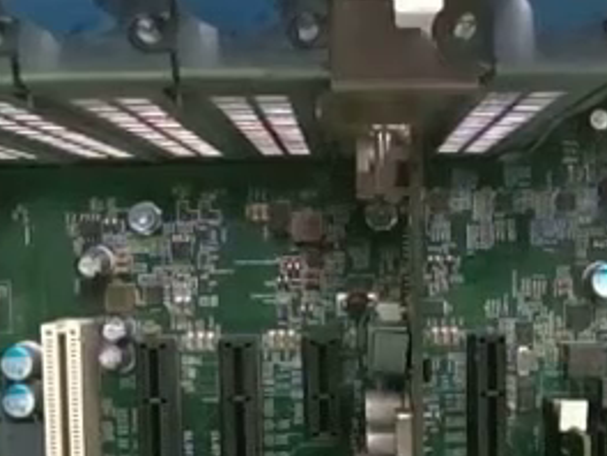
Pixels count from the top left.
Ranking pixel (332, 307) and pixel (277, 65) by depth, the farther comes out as pixel (332, 307).
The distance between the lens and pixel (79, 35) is 12 cm.
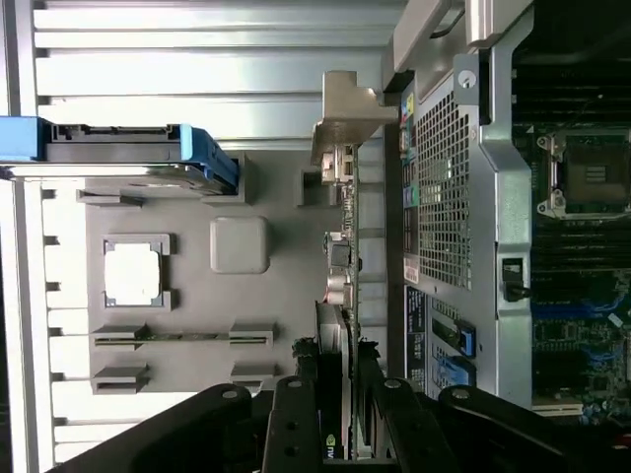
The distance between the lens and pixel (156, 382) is 33 cm.
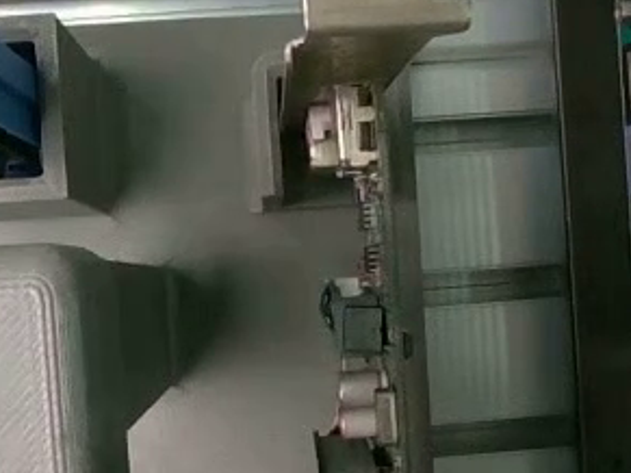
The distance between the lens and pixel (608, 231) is 21 cm.
